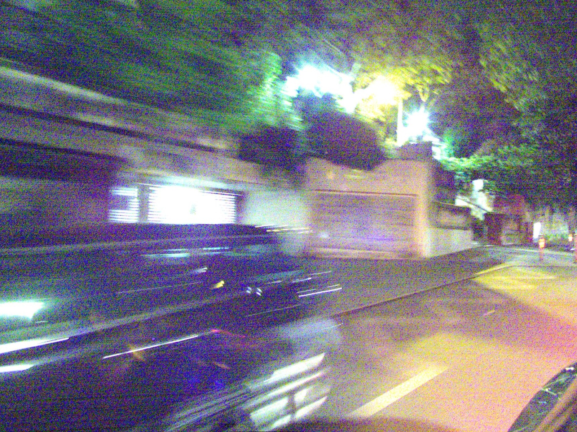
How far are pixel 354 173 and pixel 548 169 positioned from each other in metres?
13.4

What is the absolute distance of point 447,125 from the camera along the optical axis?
1268 inches

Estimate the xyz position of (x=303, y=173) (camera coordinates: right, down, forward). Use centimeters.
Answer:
(50, -140, 1233)

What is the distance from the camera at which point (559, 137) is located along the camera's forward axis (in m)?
21.4

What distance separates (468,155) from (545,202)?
583 cm

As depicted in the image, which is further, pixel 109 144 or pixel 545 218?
pixel 545 218

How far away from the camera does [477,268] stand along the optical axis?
1047 centimetres

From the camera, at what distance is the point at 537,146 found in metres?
20.5

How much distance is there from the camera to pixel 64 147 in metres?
6.58

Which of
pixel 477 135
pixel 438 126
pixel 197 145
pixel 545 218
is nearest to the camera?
pixel 197 145

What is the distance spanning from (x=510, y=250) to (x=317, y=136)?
9169 mm

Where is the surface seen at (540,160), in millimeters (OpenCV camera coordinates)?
(13406, -2859, 20056)

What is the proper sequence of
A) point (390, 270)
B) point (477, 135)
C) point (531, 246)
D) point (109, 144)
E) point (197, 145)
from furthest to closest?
point (477, 135)
point (531, 246)
point (390, 270)
point (109, 144)
point (197, 145)

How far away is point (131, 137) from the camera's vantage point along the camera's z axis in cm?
559

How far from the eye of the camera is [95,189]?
7.01 metres

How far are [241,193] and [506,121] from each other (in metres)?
20.2

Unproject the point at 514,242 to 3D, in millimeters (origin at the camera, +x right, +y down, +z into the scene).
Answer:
(11292, 1291, 18796)

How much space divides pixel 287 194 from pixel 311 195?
3.69ft

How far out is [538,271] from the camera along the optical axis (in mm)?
10316

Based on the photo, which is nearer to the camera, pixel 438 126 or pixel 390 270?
pixel 390 270

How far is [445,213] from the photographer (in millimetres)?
13753

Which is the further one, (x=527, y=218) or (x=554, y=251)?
(x=527, y=218)

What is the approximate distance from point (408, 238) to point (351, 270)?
12.5ft
